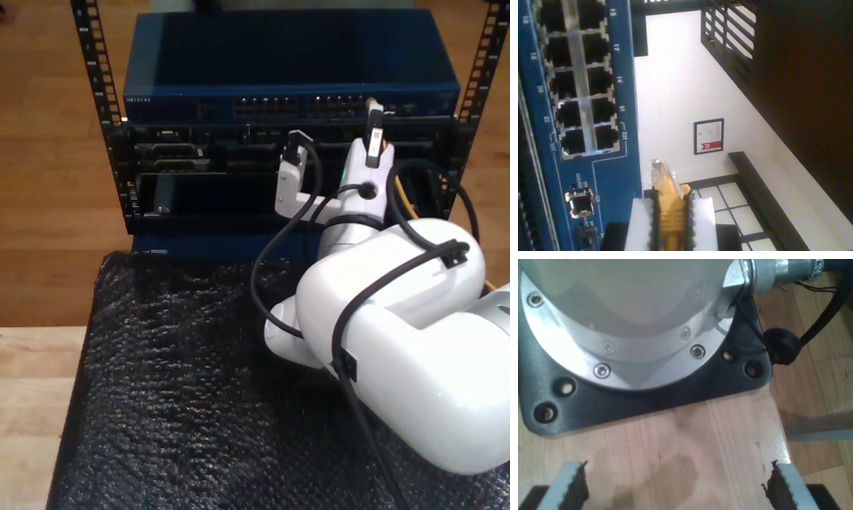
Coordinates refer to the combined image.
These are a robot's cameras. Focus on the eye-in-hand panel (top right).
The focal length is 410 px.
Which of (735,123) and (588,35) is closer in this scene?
(588,35)

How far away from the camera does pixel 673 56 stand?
264.4 centimetres

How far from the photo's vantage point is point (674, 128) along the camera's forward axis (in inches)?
111.58

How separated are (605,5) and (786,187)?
2.952 metres

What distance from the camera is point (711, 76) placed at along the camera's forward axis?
107.62 inches

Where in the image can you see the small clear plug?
(662, 172)

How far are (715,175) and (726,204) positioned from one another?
0.233 metres

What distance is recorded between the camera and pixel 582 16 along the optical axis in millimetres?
155

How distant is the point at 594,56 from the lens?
164 millimetres

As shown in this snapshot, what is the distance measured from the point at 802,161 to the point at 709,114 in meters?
2.485

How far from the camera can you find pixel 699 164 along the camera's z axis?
2.978 meters

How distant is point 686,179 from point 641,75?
85.3 cm

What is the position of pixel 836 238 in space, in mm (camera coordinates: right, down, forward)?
(957, 714, 2659)

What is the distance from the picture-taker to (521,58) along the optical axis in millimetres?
154

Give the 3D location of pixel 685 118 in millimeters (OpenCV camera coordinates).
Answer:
(0, -46, 2818)

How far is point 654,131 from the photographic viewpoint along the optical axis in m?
2.819

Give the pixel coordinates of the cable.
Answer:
(670,228)

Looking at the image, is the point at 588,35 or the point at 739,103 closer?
the point at 588,35

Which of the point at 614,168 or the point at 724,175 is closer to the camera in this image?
the point at 614,168

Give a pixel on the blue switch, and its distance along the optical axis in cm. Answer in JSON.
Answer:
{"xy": [614, 181], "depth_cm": 19.8}
